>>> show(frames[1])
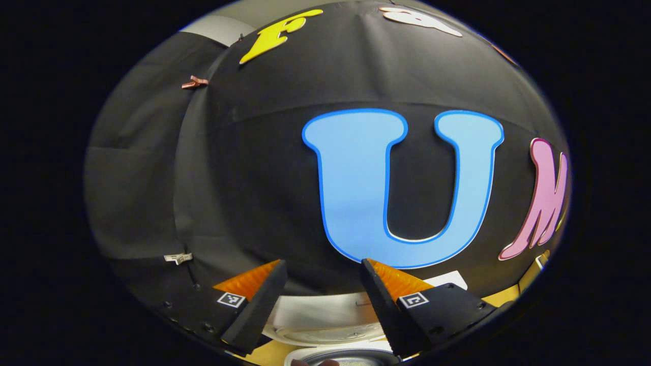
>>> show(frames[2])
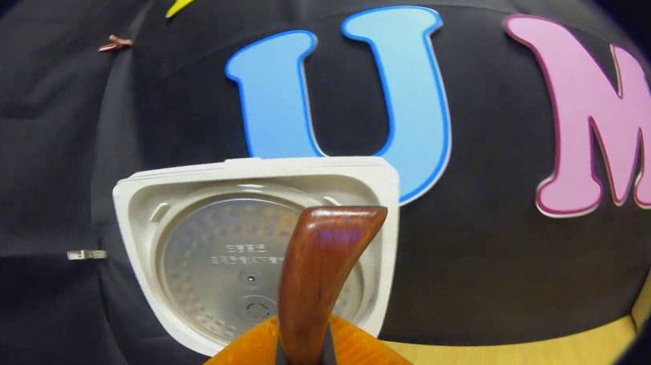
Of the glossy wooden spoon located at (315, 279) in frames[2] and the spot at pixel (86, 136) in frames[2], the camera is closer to the glossy wooden spoon located at (315, 279) in frames[2].
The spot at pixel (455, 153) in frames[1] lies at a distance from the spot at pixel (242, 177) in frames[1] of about 41.1 centimeters.
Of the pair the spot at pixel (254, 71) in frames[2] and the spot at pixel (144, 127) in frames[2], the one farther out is the spot at pixel (144, 127) in frames[2].
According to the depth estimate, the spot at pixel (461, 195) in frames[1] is 17.7 centimeters from the camera.
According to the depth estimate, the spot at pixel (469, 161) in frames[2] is 25.6 centimeters from the camera.
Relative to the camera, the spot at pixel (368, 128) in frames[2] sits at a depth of 28.4 centimeters.
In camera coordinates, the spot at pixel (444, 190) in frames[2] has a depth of 27.1 centimeters.
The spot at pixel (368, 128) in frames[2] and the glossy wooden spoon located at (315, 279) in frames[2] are 23.5 centimeters apart.
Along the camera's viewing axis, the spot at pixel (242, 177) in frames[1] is 33.9 centimeters out.
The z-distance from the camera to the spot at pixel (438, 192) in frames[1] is 19.4 centimeters.
